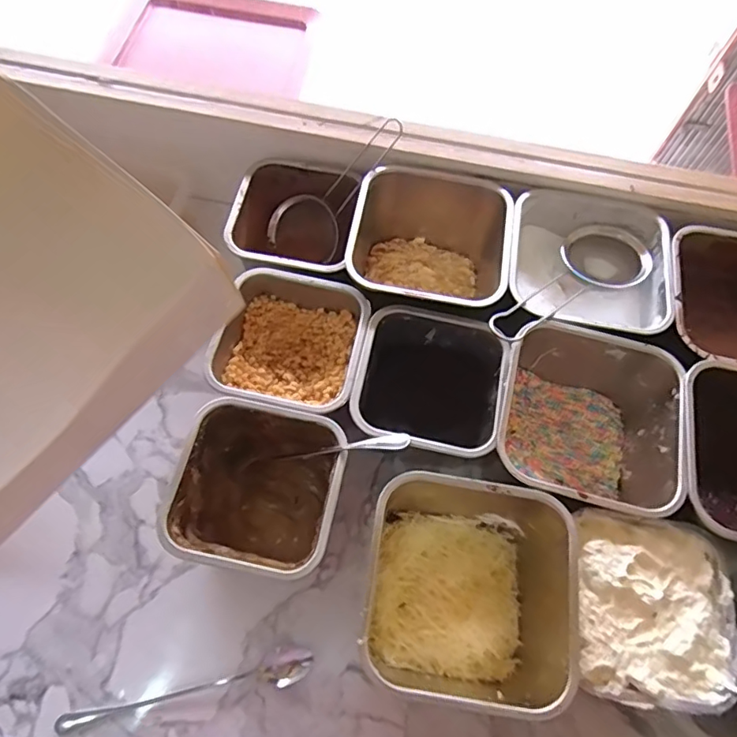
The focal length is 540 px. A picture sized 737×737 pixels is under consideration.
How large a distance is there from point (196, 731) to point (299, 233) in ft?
1.477

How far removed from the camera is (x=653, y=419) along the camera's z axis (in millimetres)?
443

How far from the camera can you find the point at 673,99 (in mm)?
1486

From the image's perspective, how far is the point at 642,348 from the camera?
1.400 ft

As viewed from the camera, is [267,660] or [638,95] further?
[638,95]

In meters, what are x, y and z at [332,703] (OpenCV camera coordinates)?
(-0.027, 0.255, 0.408)

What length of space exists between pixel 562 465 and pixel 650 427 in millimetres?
78

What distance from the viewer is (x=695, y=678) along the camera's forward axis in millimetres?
352

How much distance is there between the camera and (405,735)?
40.3 centimetres

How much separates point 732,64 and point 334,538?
1327 millimetres

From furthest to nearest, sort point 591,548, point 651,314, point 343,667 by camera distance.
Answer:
point 651,314 → point 343,667 → point 591,548

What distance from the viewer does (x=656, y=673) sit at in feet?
1.145

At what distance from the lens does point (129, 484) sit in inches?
18.42

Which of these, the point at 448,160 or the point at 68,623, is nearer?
the point at 68,623

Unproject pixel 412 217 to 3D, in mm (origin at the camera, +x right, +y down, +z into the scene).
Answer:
(44, -153, 541)

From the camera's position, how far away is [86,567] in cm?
43.9

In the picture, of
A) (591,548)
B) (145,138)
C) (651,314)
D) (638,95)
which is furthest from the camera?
(638,95)

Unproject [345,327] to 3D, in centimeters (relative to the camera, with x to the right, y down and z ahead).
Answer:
(-2.1, -3.6, 47.5)

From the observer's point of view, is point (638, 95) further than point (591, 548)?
Yes

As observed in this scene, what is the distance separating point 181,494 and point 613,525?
12.34 inches

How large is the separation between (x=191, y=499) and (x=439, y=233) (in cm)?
35.3

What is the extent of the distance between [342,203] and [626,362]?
29.5 cm

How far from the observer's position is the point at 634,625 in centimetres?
36.0
